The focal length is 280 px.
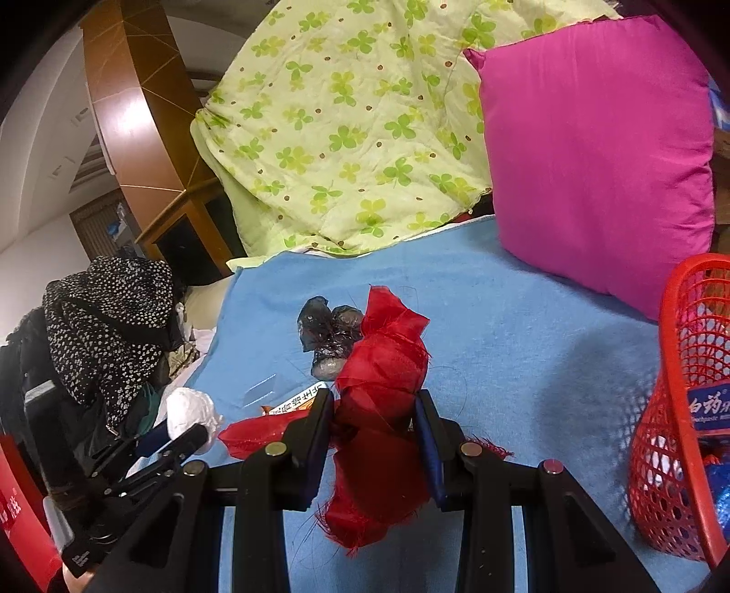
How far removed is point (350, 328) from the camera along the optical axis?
0.387 meters

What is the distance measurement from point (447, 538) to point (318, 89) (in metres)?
1.126

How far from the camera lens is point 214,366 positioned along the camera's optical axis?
557 millimetres

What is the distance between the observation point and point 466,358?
0.300 meters

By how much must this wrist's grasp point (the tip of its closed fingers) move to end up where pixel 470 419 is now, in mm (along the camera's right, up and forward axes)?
(95, -56, 115)

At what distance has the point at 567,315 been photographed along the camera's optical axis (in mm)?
282

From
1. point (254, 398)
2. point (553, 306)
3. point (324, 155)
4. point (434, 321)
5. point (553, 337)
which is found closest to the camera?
point (553, 337)

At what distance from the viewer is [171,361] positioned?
64.9 cm

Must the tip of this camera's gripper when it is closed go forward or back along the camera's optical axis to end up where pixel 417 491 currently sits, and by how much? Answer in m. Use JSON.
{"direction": "back", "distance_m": 0.030}

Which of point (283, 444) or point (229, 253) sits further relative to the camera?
point (229, 253)

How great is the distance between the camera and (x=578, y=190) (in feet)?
0.697

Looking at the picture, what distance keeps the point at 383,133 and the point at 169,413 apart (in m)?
0.919

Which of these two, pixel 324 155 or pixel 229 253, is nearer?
pixel 324 155

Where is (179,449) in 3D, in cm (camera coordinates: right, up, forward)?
(-14.5, -9.6, 16.1)

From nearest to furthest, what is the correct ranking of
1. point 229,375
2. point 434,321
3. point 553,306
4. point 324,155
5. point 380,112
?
point 553,306 → point 434,321 → point 229,375 → point 380,112 → point 324,155

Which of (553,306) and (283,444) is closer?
(283,444)

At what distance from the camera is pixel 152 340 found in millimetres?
616

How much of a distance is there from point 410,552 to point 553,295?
336 mm

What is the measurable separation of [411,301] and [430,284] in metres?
0.049

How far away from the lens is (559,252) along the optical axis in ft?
0.953

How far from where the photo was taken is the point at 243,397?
1.391 feet

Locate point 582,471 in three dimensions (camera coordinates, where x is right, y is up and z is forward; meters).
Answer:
(0.172, -0.121, 0.153)

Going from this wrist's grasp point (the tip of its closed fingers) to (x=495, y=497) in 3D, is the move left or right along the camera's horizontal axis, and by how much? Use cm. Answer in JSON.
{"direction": "right", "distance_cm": 3.0}

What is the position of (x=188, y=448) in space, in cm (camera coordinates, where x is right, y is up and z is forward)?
(-14.2, -9.9, 17.1)

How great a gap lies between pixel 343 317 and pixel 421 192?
1.816 feet

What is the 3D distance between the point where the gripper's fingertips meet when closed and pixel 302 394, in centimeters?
18.5

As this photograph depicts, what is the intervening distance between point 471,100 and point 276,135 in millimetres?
669
